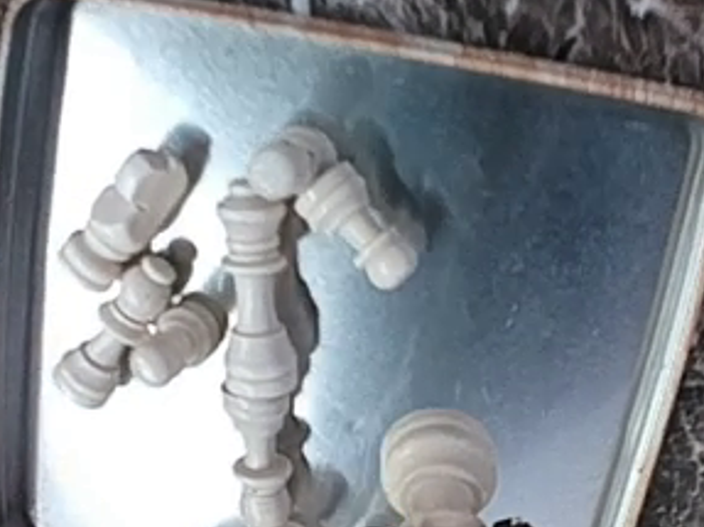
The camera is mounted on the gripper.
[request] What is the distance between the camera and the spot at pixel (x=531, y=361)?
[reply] Approx. 19.4 centimetres
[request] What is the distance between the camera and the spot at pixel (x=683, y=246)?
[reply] Approx. 17.7 centimetres
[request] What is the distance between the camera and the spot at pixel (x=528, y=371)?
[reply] Approx. 19.4 centimetres
